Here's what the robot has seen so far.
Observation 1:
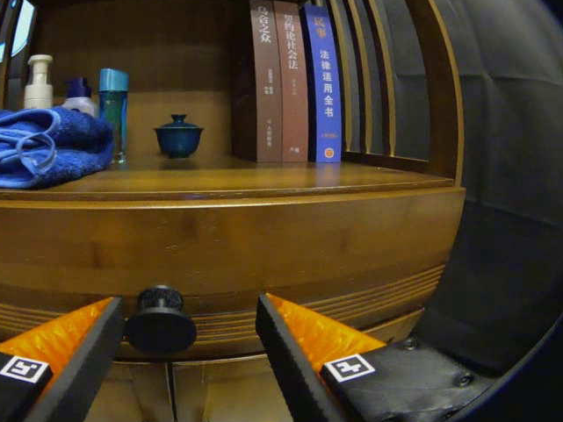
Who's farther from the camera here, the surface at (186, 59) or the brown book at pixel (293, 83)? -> surface at (186, 59)
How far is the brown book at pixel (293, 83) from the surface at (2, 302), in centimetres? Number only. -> 41.2
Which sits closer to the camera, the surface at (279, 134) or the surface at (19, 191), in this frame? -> surface at (19, 191)
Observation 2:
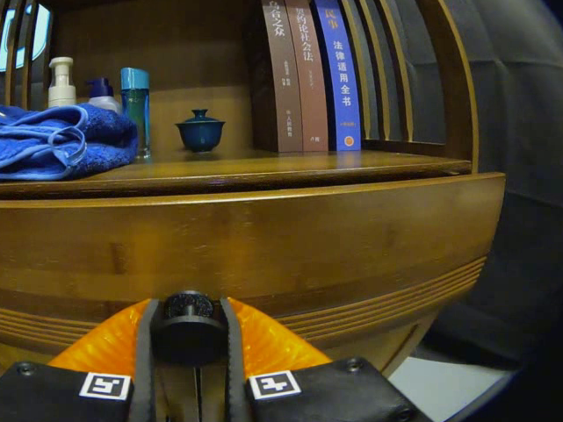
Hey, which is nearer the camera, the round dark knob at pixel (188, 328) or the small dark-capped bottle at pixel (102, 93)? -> round dark knob
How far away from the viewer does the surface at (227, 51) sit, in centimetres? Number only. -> 45.3
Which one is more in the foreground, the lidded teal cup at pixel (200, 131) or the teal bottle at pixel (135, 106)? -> teal bottle
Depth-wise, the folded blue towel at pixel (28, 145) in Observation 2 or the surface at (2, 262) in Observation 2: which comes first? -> surface at (2, 262) in Observation 2
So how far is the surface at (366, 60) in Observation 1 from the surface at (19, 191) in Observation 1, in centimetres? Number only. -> 43.3
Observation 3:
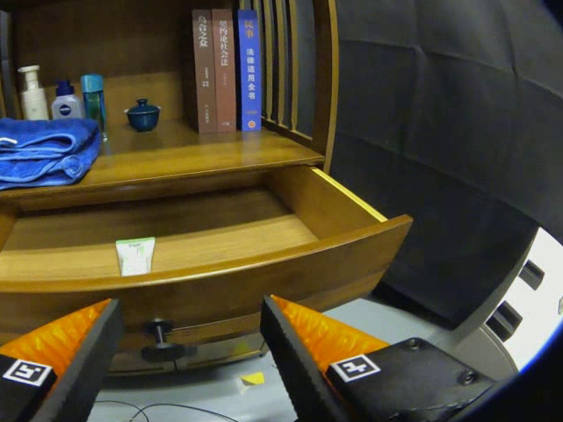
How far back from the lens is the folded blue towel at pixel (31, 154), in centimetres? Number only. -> 23.7
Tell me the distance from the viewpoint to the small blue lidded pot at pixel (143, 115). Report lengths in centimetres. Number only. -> 45.7
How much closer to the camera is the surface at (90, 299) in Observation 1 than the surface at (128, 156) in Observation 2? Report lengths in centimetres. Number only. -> 11.9
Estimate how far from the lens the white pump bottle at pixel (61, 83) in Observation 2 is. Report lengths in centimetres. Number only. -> 28.0
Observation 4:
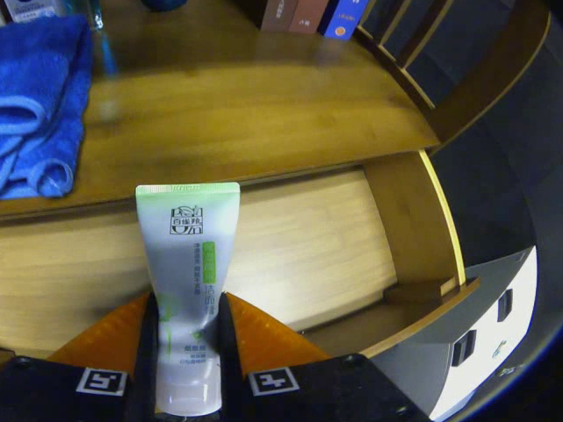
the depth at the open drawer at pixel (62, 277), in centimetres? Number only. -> 22.1
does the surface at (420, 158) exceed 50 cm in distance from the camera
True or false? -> false
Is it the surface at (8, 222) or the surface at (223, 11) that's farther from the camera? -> surface at (223, 11)
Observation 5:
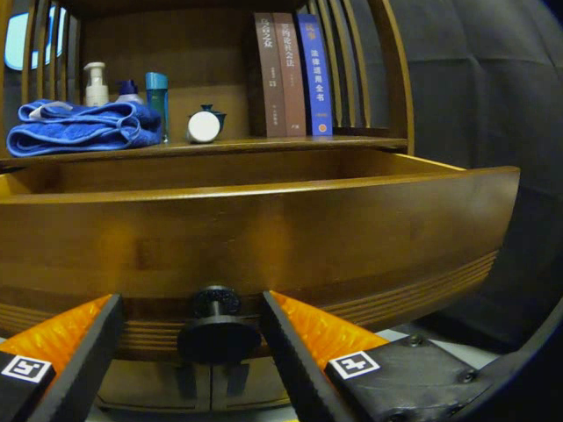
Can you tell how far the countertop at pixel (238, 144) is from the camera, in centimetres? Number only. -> 29.5
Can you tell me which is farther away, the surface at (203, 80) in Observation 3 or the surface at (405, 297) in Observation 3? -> surface at (405, 297) in Observation 3
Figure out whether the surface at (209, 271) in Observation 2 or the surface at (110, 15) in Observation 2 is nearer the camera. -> surface at (209, 271) in Observation 2
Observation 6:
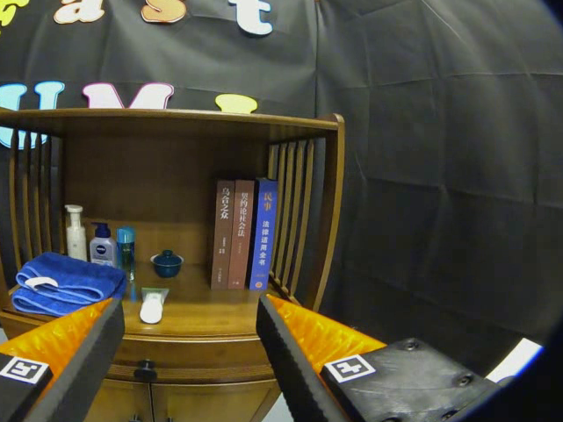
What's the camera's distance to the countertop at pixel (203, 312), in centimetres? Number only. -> 48.5
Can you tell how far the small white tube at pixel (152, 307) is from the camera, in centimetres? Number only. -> 43.6
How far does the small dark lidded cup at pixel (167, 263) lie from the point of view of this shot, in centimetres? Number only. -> 59.5
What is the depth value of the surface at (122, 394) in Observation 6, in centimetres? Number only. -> 36.1
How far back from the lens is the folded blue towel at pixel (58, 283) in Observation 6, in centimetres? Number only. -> 36.3
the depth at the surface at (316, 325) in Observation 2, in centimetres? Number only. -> 18.0
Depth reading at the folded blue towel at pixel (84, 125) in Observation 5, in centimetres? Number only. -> 24.9
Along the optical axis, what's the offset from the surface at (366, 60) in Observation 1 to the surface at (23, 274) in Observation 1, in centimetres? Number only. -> -22.9
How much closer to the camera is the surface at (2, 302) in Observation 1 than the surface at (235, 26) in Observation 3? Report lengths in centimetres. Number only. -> 29.7
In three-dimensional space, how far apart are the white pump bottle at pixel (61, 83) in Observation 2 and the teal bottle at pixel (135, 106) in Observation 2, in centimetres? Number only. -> 12.9
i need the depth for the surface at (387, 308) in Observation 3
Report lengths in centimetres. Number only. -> 89.8
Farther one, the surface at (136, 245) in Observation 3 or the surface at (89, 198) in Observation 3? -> surface at (89, 198) in Observation 3
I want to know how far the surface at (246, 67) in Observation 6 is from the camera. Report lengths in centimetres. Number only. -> 100.3
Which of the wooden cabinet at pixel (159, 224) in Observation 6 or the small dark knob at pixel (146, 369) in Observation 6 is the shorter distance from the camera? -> small dark knob
